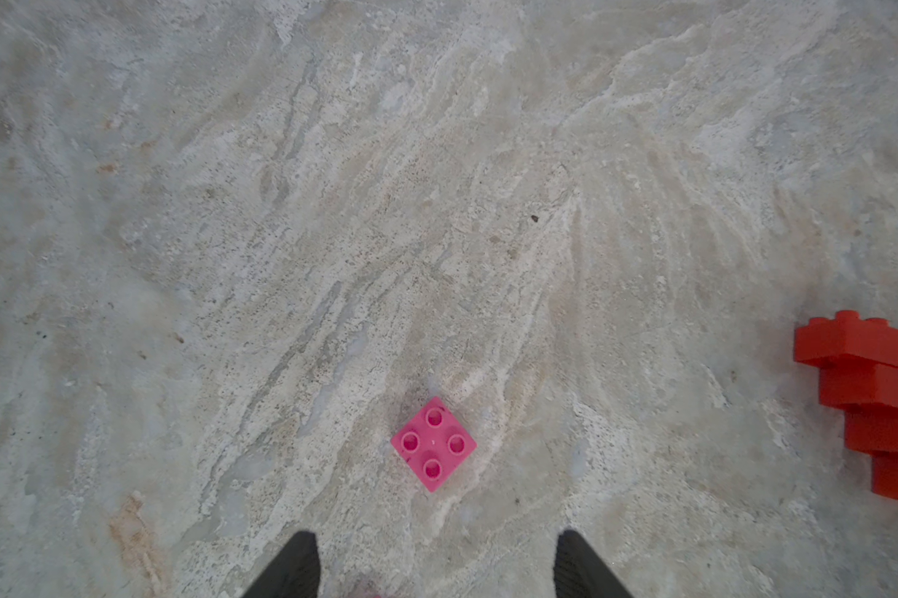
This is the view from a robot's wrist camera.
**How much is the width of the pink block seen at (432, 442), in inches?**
about 1.2 in

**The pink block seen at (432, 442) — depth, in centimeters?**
about 20.5 cm

